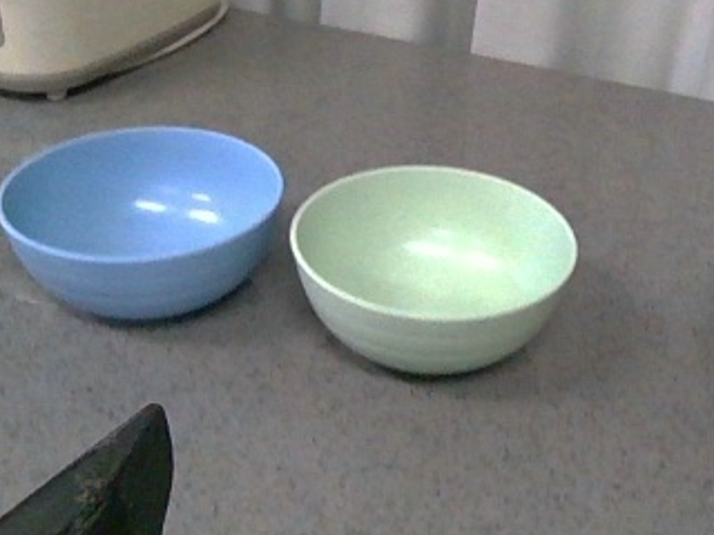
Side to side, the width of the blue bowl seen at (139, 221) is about 0.123 m.
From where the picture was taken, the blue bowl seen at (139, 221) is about 0.481 m away.
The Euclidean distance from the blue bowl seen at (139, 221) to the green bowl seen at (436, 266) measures 0.163 m.
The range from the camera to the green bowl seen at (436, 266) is 0.477 m.
